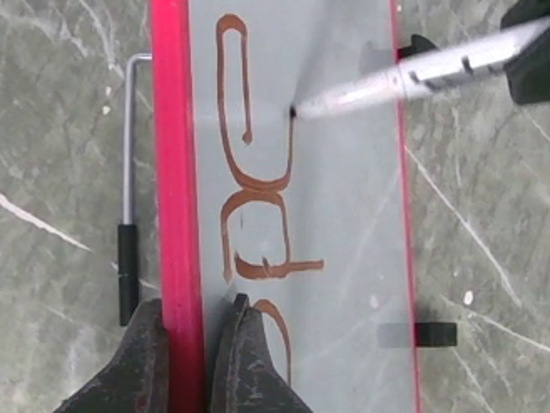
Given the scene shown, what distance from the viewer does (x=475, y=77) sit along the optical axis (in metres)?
0.187

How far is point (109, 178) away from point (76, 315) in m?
0.074

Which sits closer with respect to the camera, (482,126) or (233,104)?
(233,104)

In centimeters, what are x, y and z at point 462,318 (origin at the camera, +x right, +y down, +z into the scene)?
(10.6, 6.4, 41.4)

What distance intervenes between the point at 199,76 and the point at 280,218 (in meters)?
0.050

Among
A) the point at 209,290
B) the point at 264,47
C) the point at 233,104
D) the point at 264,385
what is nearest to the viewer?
the point at 264,385

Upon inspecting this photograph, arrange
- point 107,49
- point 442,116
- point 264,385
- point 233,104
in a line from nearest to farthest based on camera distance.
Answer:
1. point 264,385
2. point 233,104
3. point 107,49
4. point 442,116

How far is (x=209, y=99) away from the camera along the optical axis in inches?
5.52

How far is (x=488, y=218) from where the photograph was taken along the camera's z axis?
1.393 ft

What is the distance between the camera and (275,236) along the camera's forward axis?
171 millimetres

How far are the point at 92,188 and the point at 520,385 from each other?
0.265 m

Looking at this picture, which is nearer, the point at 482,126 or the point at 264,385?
the point at 264,385

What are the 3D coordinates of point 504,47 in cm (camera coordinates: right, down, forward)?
(5.6, -3.9, 18.0)

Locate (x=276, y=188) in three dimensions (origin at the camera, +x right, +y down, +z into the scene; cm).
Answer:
(0.0, -0.4, 17.4)

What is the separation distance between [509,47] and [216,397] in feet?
0.409

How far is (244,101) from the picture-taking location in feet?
0.521

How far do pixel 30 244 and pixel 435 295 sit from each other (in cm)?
22.3

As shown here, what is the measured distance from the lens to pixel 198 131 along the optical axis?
0.440 ft

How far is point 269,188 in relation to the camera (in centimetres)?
17.0

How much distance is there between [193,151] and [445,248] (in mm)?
308

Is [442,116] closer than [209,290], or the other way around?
[209,290]

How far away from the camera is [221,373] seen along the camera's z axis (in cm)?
10.3

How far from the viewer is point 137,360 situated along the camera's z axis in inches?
4.20
